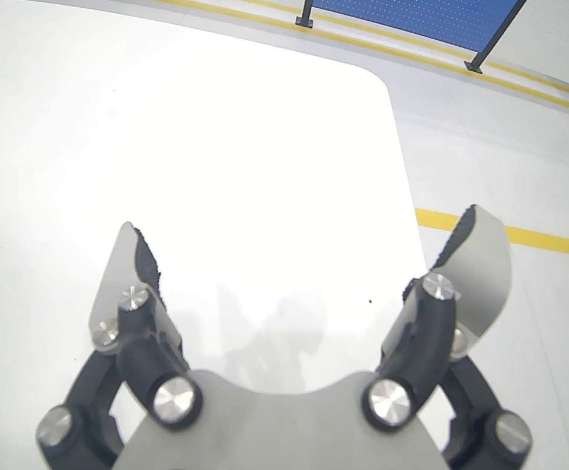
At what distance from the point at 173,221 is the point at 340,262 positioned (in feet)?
0.45

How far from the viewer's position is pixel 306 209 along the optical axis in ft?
0.83

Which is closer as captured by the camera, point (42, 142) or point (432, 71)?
point (42, 142)

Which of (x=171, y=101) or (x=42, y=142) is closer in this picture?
(x=42, y=142)

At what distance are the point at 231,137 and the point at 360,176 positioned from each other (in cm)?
13.7

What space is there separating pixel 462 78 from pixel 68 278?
2653 millimetres

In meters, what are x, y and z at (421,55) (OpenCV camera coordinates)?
(1.072, -1.391, 2.046)

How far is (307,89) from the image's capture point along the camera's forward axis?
13.57 inches

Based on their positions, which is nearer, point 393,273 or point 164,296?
point 164,296

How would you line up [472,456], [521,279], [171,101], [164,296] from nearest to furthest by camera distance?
[472,456] < [164,296] < [171,101] < [521,279]

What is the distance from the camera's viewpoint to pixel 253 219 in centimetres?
23.9

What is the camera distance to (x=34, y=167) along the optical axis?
231mm

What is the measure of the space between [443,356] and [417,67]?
247.4 cm

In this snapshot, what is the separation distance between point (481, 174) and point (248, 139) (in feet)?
5.44

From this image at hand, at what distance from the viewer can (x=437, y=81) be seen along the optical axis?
6.281ft

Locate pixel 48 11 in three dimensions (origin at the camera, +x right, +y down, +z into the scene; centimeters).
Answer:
(-33.1, -30.9, 34.3)

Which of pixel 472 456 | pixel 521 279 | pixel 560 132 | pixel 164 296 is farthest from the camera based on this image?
pixel 560 132

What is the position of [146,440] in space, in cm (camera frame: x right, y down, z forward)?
(-2.6, 3.9, 5.5)

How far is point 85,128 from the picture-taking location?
26.0 cm

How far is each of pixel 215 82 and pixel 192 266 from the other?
0.23 m

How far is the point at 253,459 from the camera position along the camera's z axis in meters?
0.05

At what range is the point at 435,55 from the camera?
2.07m

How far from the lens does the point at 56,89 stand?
27.8 cm
